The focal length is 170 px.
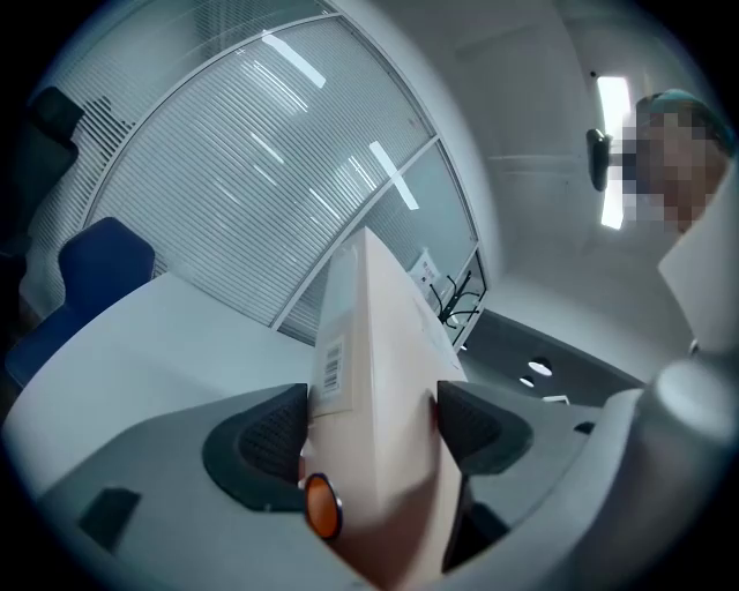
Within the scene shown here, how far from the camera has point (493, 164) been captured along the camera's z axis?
4.377 feet

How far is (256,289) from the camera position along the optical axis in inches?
27.50

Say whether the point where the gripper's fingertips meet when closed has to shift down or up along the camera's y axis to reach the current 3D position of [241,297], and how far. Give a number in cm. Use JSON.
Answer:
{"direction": "up", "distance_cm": 4.1}

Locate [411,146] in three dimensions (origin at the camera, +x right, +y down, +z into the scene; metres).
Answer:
(0.256, -0.916, 0.867)

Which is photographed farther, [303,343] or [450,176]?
[450,176]

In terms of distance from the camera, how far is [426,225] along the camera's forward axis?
1.124 metres

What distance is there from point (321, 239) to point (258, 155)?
0.463 m

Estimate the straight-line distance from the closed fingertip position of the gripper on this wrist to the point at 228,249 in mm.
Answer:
789

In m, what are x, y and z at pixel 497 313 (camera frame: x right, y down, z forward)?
(1.650, 0.246, 1.969)

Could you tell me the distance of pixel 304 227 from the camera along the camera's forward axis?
0.735 m

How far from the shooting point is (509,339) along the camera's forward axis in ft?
9.970

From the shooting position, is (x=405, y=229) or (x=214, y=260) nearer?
(x=214, y=260)

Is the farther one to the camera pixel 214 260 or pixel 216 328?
pixel 214 260

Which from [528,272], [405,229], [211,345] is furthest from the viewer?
[528,272]

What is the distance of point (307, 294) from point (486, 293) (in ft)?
7.469

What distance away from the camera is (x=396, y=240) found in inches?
40.59

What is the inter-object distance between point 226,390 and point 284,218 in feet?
2.180

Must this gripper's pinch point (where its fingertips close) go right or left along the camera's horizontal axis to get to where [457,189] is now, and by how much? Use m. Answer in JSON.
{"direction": "right", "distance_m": 0.693}

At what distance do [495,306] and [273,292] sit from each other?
8.132 feet

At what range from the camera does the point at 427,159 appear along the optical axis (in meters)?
0.960

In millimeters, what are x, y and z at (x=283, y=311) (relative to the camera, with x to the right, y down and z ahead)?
(-409, 79, 773)

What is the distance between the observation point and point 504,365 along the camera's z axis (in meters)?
3.672

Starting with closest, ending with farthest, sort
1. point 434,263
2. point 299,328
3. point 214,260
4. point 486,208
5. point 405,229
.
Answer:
point 214,260 < point 299,328 < point 405,229 < point 434,263 < point 486,208

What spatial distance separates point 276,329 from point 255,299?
17.4 centimetres

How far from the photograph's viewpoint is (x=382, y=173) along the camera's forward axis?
2.757 feet

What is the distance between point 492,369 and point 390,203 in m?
5.465

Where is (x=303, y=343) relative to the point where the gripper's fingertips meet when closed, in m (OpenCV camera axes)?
(-0.366, 0.209, 0.771)
